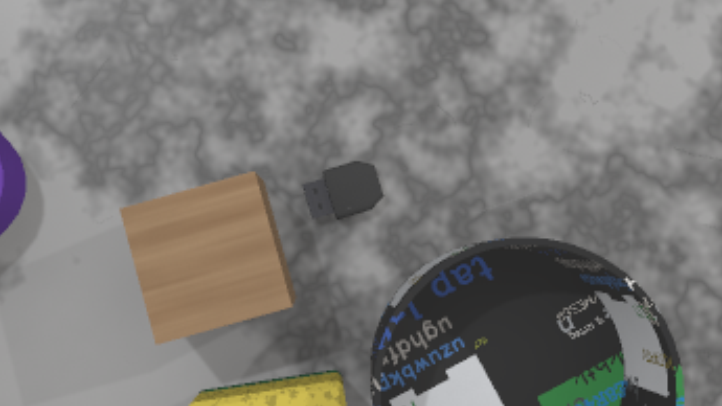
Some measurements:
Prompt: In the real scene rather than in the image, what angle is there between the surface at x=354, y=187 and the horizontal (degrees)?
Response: 1°

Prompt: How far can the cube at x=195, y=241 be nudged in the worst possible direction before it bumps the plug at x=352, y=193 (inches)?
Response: 0.6 inches

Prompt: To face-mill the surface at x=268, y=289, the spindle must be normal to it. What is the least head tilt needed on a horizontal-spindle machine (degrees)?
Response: 90°

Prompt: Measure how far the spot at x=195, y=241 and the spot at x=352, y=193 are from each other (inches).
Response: 2.7 inches

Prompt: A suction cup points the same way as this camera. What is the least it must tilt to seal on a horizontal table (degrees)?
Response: 4°

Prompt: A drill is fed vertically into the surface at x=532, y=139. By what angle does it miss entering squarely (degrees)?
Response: 0°

